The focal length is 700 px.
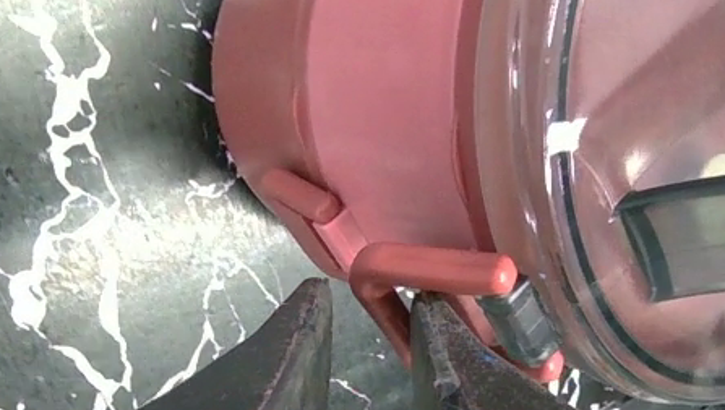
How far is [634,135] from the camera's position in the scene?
0.14 metres

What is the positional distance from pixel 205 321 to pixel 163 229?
0.139 ft

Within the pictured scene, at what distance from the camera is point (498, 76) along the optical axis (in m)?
0.13

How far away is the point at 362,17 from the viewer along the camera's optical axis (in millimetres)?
166

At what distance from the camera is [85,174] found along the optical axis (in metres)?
0.25

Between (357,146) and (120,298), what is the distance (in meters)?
0.14

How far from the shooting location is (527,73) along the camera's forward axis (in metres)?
0.12

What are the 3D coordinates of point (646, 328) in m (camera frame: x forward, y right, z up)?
(0.146, 0.060, -0.026)

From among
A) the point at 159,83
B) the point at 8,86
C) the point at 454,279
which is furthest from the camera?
the point at 159,83

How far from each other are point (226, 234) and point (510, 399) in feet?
0.69

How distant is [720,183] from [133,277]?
208mm

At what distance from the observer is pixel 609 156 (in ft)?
0.44

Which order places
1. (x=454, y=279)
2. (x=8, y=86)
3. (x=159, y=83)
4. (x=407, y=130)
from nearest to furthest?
(x=454, y=279) < (x=407, y=130) < (x=8, y=86) < (x=159, y=83)

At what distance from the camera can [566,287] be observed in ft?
0.44

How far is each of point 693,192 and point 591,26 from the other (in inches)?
1.43

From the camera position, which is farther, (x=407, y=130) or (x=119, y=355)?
(x=119, y=355)

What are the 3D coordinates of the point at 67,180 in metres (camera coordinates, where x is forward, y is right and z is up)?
(0.248, -0.104, 0.009)

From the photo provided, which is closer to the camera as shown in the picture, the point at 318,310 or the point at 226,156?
the point at 318,310

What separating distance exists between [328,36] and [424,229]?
0.178 feet

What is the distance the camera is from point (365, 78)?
0.16m

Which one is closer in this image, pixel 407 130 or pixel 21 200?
pixel 407 130

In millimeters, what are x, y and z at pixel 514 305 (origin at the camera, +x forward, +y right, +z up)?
(133, 29, -19)

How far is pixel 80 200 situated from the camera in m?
0.25
